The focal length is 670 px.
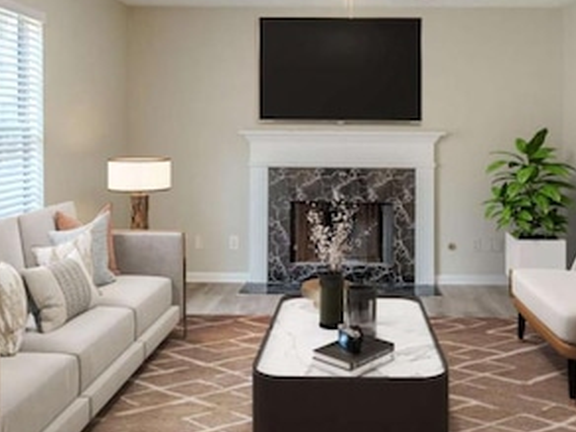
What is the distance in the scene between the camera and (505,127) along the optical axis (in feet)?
20.2

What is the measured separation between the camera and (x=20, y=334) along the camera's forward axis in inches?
124

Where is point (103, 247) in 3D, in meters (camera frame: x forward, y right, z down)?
(4.42, -1.16, 0.19)

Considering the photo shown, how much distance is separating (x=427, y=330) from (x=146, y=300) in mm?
1697

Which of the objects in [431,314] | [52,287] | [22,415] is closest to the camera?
[22,415]

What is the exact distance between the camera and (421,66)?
6119mm

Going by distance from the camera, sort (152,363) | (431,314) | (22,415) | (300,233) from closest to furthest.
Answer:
1. (22,415)
2. (152,363)
3. (431,314)
4. (300,233)

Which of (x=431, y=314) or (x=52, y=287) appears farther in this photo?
(x=431, y=314)

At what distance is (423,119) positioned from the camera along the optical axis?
620 centimetres

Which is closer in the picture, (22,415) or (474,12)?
(22,415)

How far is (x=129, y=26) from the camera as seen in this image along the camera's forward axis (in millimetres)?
6377

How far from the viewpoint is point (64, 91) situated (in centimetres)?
508

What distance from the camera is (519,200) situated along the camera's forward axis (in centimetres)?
557

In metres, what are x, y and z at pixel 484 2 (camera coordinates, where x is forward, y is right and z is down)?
(5.75, 1.78, -1.92)

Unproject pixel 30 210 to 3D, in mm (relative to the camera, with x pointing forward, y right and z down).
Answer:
(4725, -1730, -57)

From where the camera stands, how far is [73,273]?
12.5 ft

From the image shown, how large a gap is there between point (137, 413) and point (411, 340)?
57.1 inches

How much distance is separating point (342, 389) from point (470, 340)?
6.61 feet

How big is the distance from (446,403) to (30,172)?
10.5ft

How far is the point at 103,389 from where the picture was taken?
3.45m

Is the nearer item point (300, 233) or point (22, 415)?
point (22, 415)

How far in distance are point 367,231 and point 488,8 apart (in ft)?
7.86

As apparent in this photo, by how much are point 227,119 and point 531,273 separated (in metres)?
3.27
